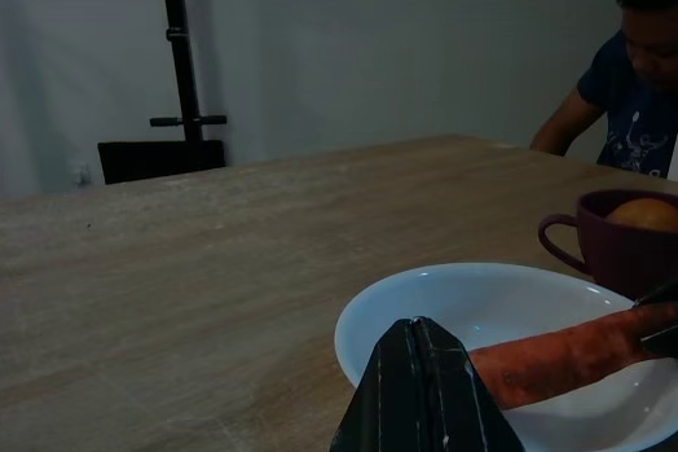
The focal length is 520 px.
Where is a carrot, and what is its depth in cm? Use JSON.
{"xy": [531, 371], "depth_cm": 21.4}
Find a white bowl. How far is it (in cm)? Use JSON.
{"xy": [582, 435], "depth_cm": 23.9}
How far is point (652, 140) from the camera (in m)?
0.905
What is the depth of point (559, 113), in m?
1.053
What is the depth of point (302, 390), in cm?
27.7
